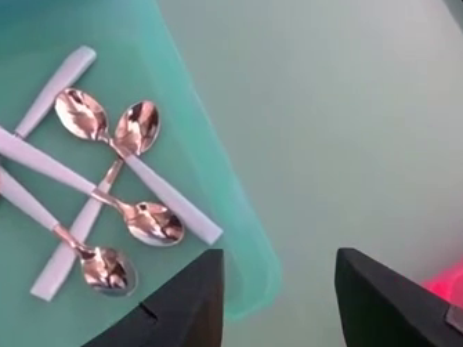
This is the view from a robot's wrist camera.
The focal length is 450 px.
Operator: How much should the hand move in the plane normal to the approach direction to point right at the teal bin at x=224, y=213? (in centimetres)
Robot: 2.7 cm left, 7.2 cm down
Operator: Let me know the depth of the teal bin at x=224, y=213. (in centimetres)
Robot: ~33.4 cm
